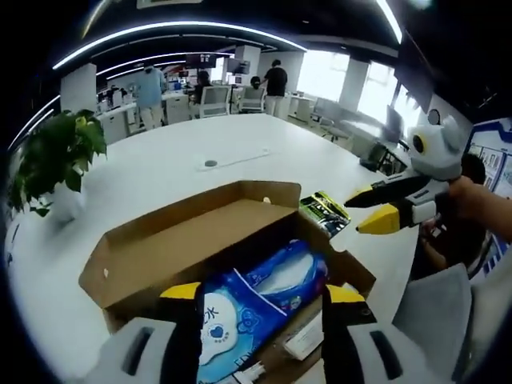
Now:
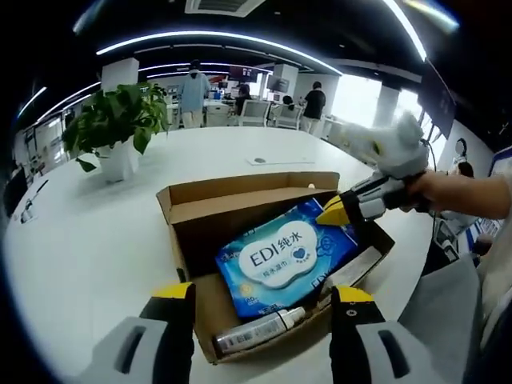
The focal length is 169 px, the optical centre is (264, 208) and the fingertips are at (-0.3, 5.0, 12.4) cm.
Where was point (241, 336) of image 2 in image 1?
out of view
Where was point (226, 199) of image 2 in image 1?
[169, 235]
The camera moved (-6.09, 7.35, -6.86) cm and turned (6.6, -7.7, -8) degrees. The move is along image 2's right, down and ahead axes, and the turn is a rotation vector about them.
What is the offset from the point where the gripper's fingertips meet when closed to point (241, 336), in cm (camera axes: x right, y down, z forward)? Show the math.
Same point in image 1: out of view, so can't triangulate
Estimated depth ≈ 14.0 cm
Right of the camera ≈ -2.4 cm
Down from the camera ≈ 13.5 cm
Offset = (right, down, depth) - fingertips = (-2.4, 13.5, 14.0) - (-0.3, 5.0, 12.4) = (-2.1, 8.5, 1.6) cm
Is that point where the fingertips would close? no
